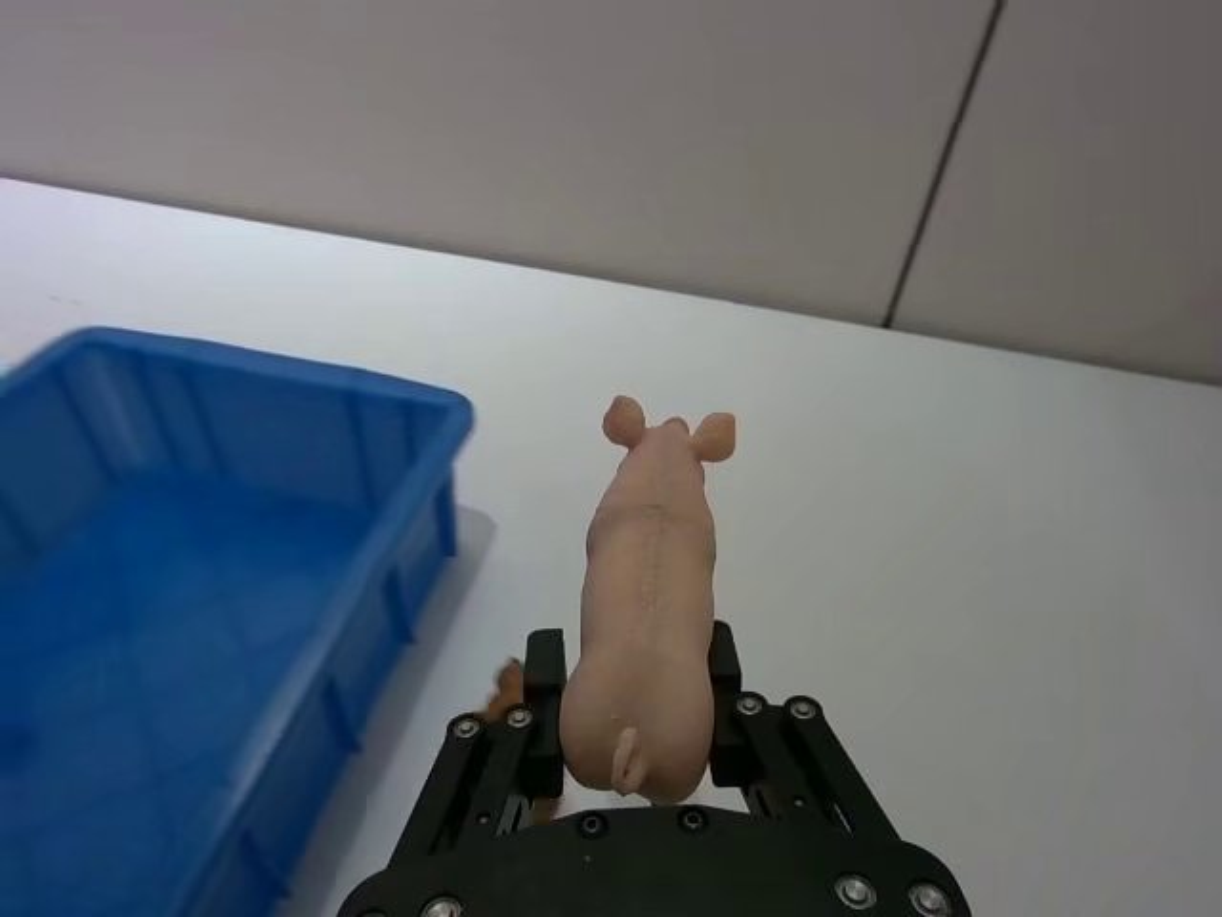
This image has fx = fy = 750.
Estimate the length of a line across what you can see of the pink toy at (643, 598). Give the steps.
Real size ~ 2.7 cm
Opposite edges: (582, 590), (713, 609)
Size in pixels = sqrt((713 - 582)**2 + (609 - 590)**2) = 132 px
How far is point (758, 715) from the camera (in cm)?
14.4
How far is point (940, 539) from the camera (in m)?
0.361
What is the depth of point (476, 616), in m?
0.313
